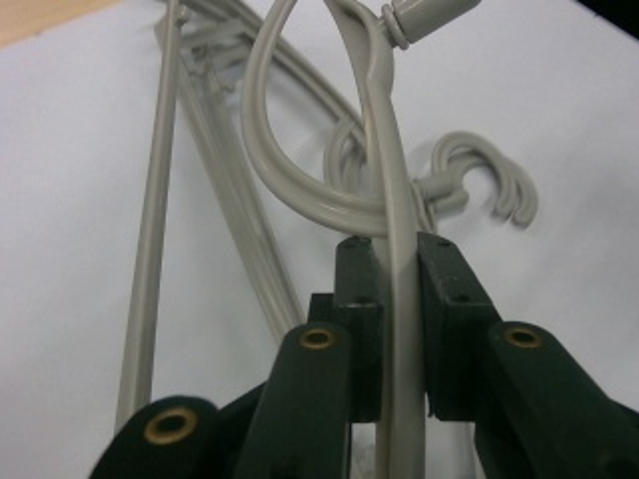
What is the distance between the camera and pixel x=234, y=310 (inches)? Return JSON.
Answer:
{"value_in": 8.8}
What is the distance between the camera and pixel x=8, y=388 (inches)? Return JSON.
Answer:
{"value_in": 7.8}
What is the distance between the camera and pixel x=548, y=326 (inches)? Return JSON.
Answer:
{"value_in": 9.4}
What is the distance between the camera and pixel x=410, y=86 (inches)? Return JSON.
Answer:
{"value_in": 12.3}
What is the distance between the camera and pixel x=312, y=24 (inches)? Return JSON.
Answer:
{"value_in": 13.1}
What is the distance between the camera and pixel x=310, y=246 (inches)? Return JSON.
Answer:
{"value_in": 9.7}
